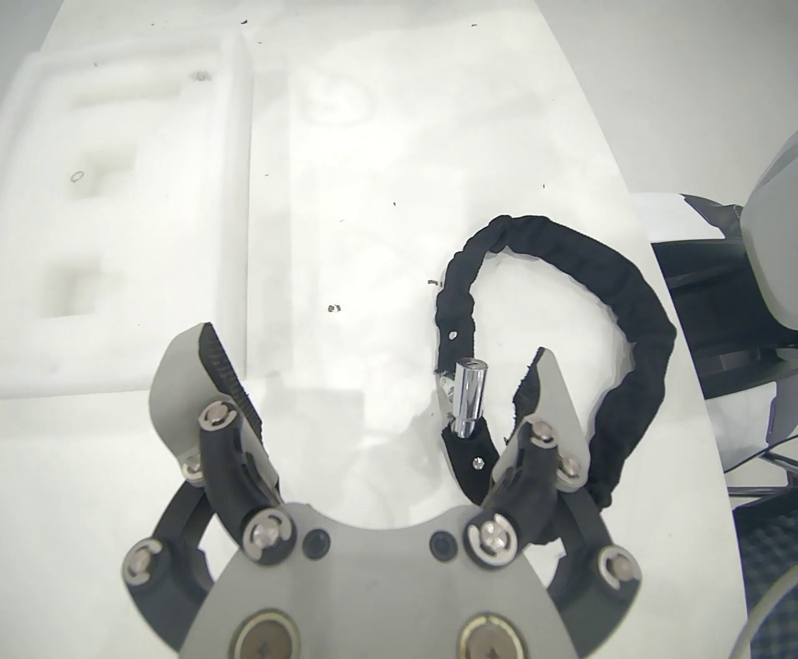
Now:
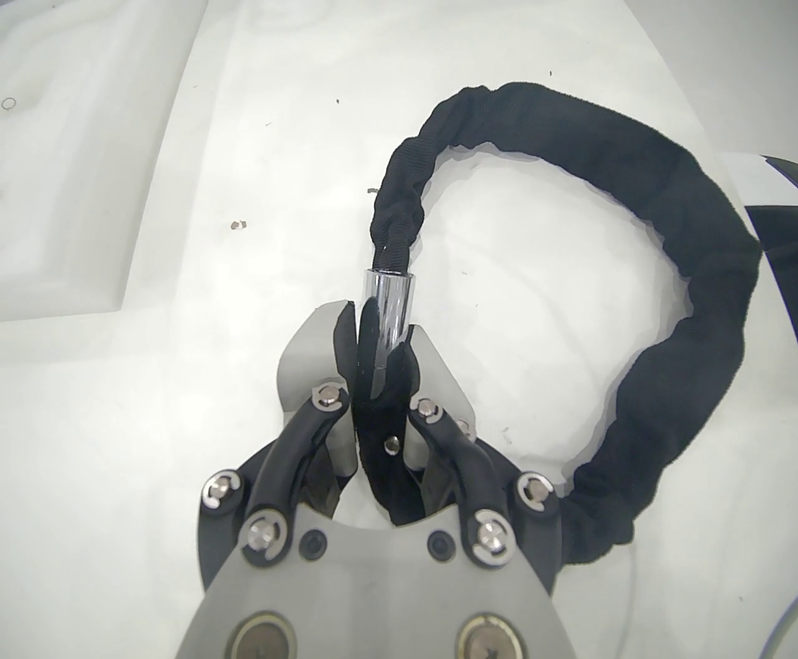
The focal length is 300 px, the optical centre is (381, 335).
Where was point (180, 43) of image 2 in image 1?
[245, 131]
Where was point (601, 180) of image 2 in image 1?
[580, 276]
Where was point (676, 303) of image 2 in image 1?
[625, 359]
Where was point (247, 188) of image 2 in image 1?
[335, 276]
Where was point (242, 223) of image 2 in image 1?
[336, 307]
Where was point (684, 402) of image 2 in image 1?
[632, 424]
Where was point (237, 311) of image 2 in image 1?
[346, 376]
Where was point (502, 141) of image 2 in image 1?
[516, 248]
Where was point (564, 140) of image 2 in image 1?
[558, 252]
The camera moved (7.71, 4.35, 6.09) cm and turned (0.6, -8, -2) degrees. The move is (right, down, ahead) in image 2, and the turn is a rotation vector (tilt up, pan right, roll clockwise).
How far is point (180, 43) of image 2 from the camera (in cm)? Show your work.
In image 1: (245, 131)
Lens distortion: too large to triangulate
Estimated depth ≈ 20.4 cm
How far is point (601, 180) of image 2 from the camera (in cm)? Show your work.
In image 1: (580, 276)
Lens distortion: too large to triangulate
Estimated depth ≈ 15.1 cm
